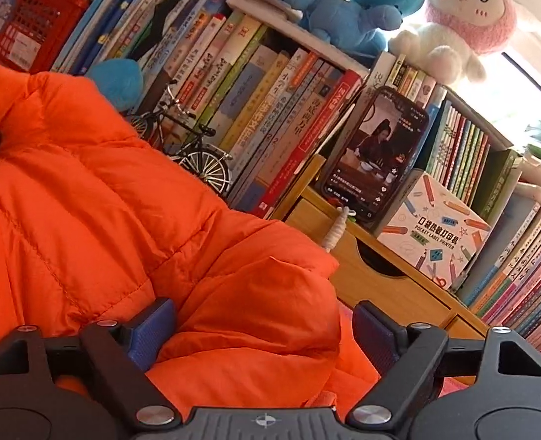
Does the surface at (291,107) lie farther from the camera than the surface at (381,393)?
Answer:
yes
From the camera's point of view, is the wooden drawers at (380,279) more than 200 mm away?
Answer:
yes
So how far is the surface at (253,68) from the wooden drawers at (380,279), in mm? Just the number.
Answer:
301
